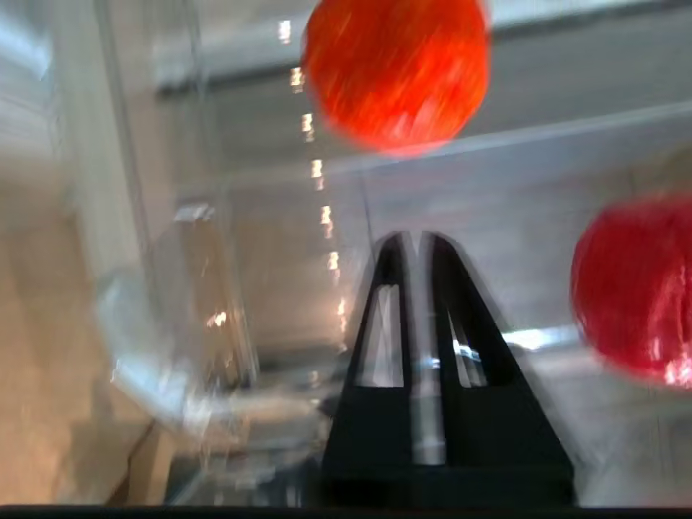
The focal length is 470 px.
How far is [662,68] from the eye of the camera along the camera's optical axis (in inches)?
11.10

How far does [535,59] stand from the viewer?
0.952ft

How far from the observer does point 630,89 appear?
287 millimetres

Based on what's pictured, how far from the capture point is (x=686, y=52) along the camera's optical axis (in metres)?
0.278

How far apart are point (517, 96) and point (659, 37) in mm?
93

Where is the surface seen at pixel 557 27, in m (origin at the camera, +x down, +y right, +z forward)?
(-0.146, 0.133, 0.285)

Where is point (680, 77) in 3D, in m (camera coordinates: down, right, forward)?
(-0.115, 0.212, 0.282)

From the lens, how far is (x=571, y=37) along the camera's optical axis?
284 mm

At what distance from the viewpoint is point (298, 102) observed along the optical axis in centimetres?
31.6

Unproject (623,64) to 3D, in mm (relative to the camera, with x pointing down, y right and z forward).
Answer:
(-124, 175, 284)

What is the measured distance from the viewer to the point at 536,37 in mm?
288

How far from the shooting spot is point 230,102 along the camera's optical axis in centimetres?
32.1

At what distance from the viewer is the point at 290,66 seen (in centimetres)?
31.2
